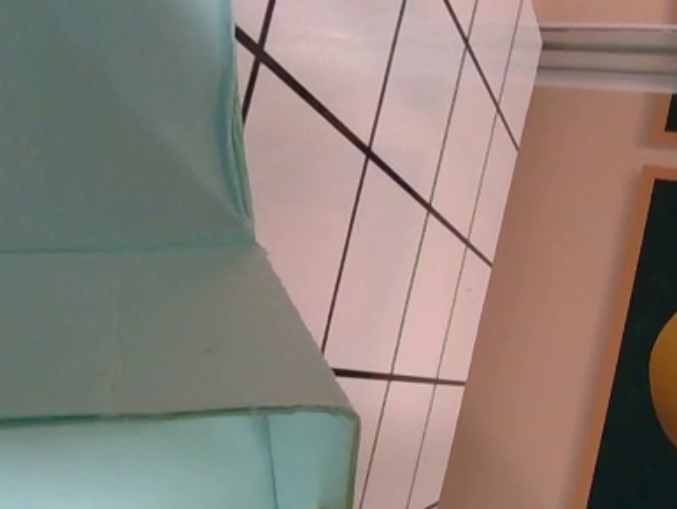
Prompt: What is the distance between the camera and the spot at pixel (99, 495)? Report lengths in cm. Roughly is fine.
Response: 16

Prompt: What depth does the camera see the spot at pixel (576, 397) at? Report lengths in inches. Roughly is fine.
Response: 23

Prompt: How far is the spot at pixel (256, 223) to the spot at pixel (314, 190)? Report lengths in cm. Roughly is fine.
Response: 4

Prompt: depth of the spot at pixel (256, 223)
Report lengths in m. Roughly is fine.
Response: 0.24

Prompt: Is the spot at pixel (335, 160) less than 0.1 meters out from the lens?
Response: no

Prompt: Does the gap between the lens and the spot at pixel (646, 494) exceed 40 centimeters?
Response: yes

